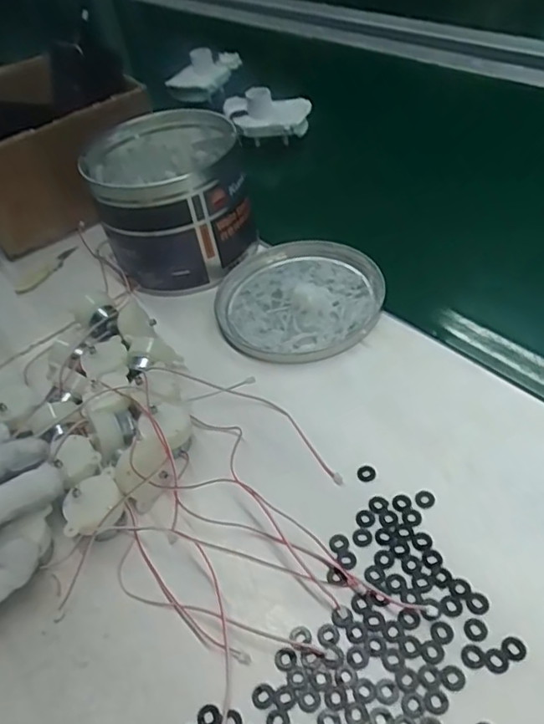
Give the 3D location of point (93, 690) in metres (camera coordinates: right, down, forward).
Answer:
(-0.087, 0.160, 0.282)

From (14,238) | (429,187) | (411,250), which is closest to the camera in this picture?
(14,238)

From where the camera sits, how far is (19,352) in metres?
0.46

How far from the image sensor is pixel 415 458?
34.4cm

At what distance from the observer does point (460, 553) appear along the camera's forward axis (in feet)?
0.99

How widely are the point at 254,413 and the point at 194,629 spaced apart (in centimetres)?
13.9

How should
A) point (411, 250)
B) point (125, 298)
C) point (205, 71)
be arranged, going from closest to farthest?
point (125, 298) → point (205, 71) → point (411, 250)

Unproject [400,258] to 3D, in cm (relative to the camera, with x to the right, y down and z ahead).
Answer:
(21.3, -17.2, 96.3)

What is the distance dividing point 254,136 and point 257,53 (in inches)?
8.81

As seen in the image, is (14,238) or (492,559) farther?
(14,238)

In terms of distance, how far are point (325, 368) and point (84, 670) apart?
0.23 meters

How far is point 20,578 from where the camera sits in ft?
0.99

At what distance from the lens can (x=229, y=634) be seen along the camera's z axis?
286mm

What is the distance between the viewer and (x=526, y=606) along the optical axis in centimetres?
27.9

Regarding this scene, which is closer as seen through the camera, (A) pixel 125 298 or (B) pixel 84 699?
(B) pixel 84 699

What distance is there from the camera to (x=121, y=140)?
0.49 meters

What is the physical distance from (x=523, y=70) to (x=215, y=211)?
520mm

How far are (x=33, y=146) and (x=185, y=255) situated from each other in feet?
0.52

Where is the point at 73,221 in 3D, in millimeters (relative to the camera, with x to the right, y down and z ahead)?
(-190, -134, 554)

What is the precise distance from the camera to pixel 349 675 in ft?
0.88

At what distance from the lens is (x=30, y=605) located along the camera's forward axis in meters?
0.31

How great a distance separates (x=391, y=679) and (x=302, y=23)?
0.88 metres

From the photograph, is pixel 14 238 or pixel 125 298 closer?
pixel 125 298
